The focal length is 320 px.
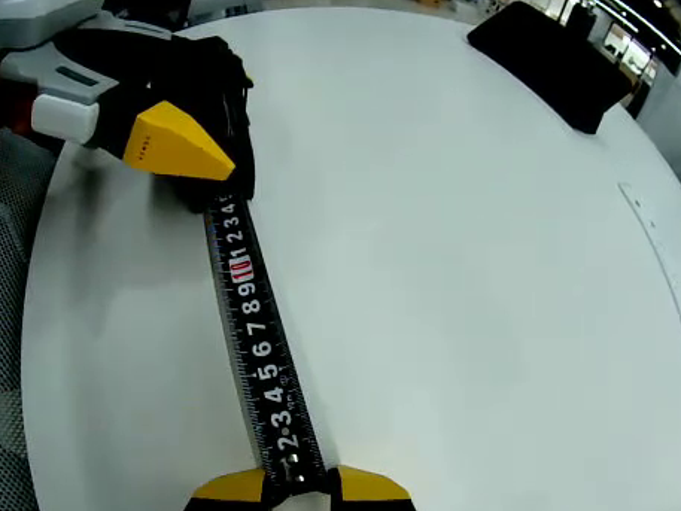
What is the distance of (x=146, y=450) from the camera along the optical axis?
104mm

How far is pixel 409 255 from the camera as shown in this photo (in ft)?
0.558

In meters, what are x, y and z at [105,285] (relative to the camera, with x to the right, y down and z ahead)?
(-0.132, 0.012, 0.143)

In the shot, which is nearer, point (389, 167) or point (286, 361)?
point (286, 361)

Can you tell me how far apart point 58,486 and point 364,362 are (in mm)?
182

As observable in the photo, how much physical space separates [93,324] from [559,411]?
27.2 centimetres

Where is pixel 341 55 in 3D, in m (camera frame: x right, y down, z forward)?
(0.009, -0.213, 0.287)

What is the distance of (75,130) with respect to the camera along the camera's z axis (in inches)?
3.73

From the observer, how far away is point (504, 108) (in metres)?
0.282

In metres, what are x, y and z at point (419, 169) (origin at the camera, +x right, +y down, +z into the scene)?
(0.054, -0.060, 0.206)

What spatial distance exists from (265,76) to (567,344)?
312mm

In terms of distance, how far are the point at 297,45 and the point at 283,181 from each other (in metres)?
0.221

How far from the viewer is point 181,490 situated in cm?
9.7

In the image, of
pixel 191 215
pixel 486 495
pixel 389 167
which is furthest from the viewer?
pixel 389 167

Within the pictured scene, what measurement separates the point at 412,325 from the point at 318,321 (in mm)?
46

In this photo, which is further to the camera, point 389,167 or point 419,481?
point 389,167

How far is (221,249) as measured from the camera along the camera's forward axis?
0.140 metres

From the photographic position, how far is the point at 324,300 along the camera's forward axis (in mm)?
151

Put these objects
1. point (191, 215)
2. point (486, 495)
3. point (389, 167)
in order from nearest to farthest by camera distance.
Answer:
point (486, 495)
point (191, 215)
point (389, 167)

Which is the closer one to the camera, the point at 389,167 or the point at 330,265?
the point at 330,265

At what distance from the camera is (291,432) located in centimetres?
10.1

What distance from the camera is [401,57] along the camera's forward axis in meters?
0.303

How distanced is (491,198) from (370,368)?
5.78 inches
